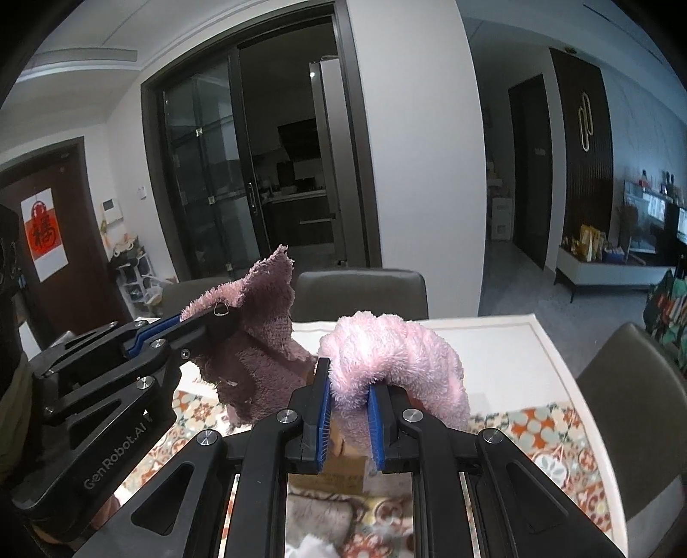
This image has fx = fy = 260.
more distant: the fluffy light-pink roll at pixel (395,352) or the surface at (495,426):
The surface at (495,426).
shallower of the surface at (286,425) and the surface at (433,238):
The surface at (286,425).
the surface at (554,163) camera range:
168 cm.
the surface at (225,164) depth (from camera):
141 cm.
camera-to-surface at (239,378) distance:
15 cm.
